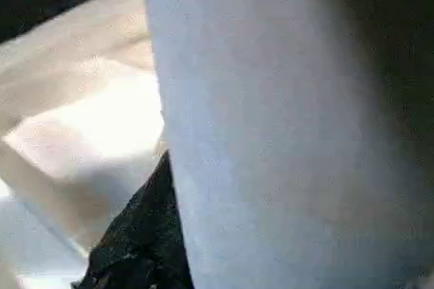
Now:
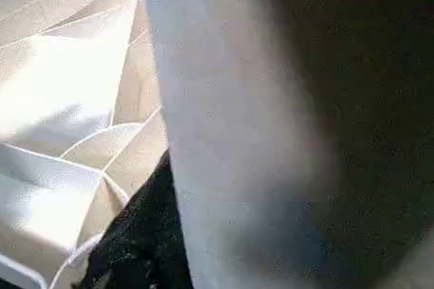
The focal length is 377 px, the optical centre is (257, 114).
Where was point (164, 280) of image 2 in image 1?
on the gripper
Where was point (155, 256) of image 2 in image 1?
on the gripper
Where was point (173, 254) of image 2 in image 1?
on the gripper
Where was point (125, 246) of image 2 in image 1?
on the gripper
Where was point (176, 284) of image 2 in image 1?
on the gripper
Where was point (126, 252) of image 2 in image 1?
on the gripper
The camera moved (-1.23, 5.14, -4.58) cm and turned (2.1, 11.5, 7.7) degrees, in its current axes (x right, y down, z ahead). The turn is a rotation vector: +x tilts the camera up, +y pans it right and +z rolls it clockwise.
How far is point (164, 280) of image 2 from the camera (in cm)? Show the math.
Match in image 1: it moves with the camera, so can't triangulate
Estimated depth ≈ 6.9 cm
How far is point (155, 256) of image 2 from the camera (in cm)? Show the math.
Match in image 1: it moves with the camera, so can't triangulate
Estimated depth ≈ 7.0 cm
